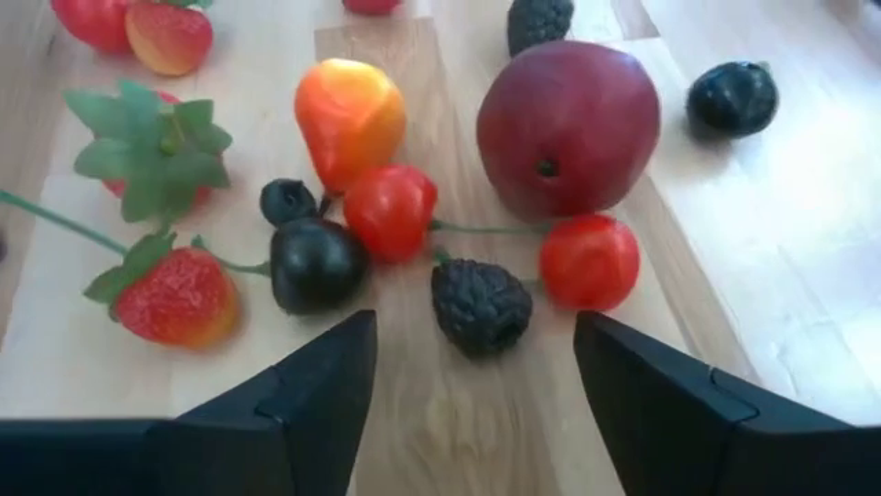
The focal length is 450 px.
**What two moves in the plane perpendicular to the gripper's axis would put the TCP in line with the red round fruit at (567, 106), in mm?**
right 19, up 52

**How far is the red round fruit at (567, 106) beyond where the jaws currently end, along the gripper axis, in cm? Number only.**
1.5

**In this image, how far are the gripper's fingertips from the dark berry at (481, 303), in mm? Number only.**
8

